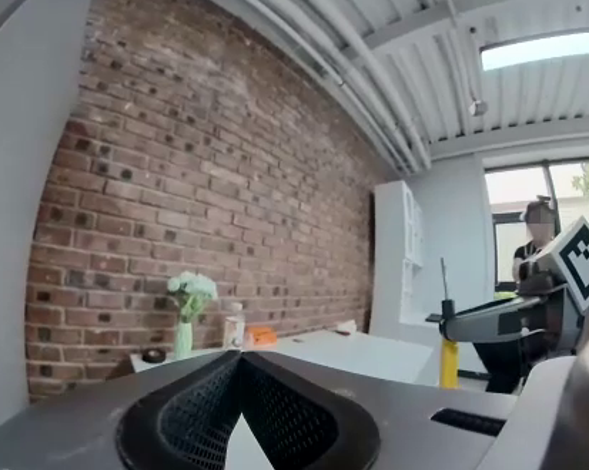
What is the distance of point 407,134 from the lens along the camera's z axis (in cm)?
224.0

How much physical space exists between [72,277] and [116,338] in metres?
0.237

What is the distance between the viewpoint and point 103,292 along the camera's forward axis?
46.2cm

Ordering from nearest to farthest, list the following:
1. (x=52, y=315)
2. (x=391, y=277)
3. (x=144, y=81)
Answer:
(x=52, y=315), (x=144, y=81), (x=391, y=277)

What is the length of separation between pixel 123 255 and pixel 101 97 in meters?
0.555

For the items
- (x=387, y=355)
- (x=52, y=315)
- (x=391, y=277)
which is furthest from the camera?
(x=391, y=277)

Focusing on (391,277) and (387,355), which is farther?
(391,277)

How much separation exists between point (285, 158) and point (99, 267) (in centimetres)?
100.6

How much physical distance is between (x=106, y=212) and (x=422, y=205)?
127.39 inches

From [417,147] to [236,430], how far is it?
2.778 meters

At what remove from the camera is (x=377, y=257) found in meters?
1.846

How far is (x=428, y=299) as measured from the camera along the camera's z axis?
8.266 feet

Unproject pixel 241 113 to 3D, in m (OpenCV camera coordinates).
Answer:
(-0.225, -0.585, 0.939)

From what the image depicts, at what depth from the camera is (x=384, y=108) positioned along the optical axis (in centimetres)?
178.3

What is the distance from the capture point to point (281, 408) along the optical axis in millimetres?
67

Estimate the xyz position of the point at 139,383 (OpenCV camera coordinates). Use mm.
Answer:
(-53, 55, 54)

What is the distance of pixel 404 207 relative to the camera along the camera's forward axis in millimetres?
1781

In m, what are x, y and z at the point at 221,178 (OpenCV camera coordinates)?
(-0.287, -0.235, 0.832)

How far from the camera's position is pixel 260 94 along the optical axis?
1.052 metres

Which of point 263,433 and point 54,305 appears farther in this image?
point 54,305

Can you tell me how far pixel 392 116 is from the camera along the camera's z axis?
200.2 cm

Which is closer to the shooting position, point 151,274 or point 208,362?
point 208,362

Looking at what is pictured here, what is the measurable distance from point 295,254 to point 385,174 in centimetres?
192.5
